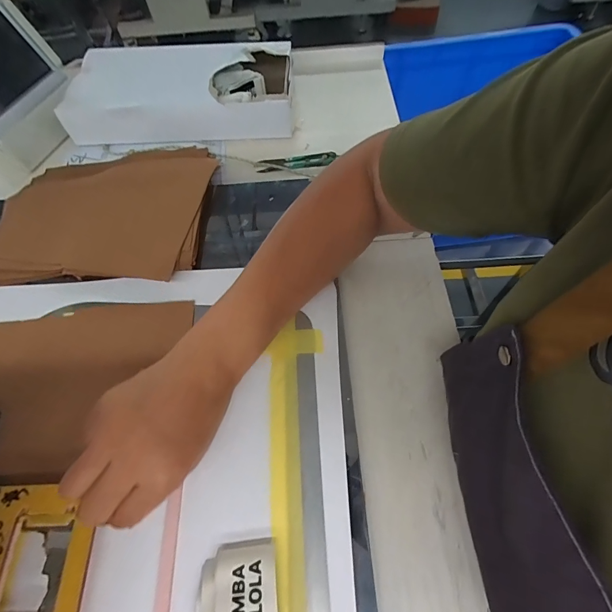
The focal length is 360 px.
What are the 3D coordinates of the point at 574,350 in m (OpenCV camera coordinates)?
(0.144, 0.024, 0.192)

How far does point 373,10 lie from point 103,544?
2.805 metres

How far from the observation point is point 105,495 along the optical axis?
223mm

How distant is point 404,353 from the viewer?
0.347m

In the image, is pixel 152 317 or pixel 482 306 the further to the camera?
pixel 482 306

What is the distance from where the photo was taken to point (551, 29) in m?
0.697

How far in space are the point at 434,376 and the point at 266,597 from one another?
219 mm

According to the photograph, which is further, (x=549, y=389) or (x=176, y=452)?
(x=176, y=452)

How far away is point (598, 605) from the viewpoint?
155 millimetres

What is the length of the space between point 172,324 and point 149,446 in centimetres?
15.4

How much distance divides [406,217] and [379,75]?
39.0 centimetres

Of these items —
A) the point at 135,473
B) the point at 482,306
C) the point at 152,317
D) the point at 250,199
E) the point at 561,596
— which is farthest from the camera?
the point at 482,306

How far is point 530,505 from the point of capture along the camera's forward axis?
18.9cm

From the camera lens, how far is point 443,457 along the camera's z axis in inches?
12.12

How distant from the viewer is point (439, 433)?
31.9 cm

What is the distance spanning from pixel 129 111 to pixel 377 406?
1.671ft

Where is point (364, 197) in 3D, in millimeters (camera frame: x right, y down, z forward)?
(50, -93, 306)

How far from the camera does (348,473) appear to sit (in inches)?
11.22

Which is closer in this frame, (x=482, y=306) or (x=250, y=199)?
(x=250, y=199)

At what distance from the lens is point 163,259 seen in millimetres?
403

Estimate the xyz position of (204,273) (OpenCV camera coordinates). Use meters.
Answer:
(-0.107, -0.034, 0.379)

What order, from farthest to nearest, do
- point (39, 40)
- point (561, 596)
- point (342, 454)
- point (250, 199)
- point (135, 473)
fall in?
point (39, 40)
point (250, 199)
point (342, 454)
point (135, 473)
point (561, 596)

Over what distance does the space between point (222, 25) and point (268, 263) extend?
8.263 ft
